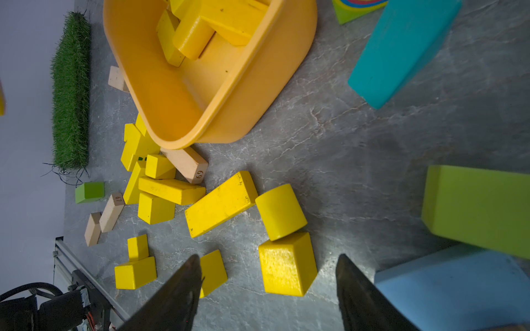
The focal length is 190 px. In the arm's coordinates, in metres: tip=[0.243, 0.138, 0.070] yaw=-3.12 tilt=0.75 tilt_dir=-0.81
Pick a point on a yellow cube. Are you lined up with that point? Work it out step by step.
Yellow cube: pixel (278, 206)
Going straight down, the gripper lands at: (293, 246)
Error right in the picture ≈ -0.012 m
Error up in the picture ≈ 0.023 m
Picture right, in the arm's axes = (cos(yaw), sin(yaw)) = (cos(-3.12), sin(-3.12)) = (-1.000, -0.022)
Picture up, in the arm's axes = (-sin(yaw), cos(yaw)) = (0.022, -1.000)
Move = error right × picture right + error up × picture up = -0.012 × (-1.000, -0.022) + 0.023 × (0.022, -1.000) = (0.013, -0.023) m
Target = tip + move = (0.243, 0.138) + (0.013, -0.023) = (0.256, 0.115) m
Length of the move = √(0.013² + (-0.023)²) = 0.026 m
Lined up (within 0.02 m)? 0.026 ≥ 0.02, so no
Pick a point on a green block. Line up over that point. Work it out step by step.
Green block: pixel (475, 210)
Going straight down, the gripper lands at: (293, 246)
Error right in the picture ≈ 0.084 m
Error up in the picture ≈ 0.030 m
Picture right, in the arm's axes = (cos(yaw), sin(yaw)) = (cos(-3.12), sin(-3.12)) = (-1.000, -0.022)
Picture up, in the arm's axes = (-sin(yaw), cos(yaw)) = (0.022, -1.000)
Move = error right × picture right + error up × picture up = 0.084 × (-1.000, -0.022) + 0.030 × (0.022, -1.000) = (-0.083, -0.032) m
Target = tip + move = (0.243, 0.138) + (-0.083, -0.032) = (0.160, 0.106) m
Length of the move = √((-0.083)² + (-0.032)²) = 0.089 m
Already lined up (within 0.02 m)? 0.089 ≥ 0.02, so no
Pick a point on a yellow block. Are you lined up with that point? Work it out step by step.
Yellow block: pixel (230, 199)
Going straight down, the gripper lands at: (293, 246)
Error right in the picture ≈ -0.067 m
Error up in the picture ≈ 0.022 m
Picture right, in the arm's axes = (cos(yaw), sin(yaw)) = (cos(-3.12), sin(-3.12)) = (-1.000, -0.022)
Picture up, in the arm's axes = (-sin(yaw), cos(yaw)) = (0.022, -1.000)
Move = error right × picture right + error up × picture up = -0.067 × (-1.000, -0.022) + 0.022 × (0.022, -1.000) = (0.067, -0.021) m
Target = tip + move = (0.243, 0.138) + (0.067, -0.021) = (0.310, 0.117) m
Length of the move = √(0.067² + (-0.021)²) = 0.070 m
Lined up (within 0.02 m)? 0.070 ≥ 0.02, so no
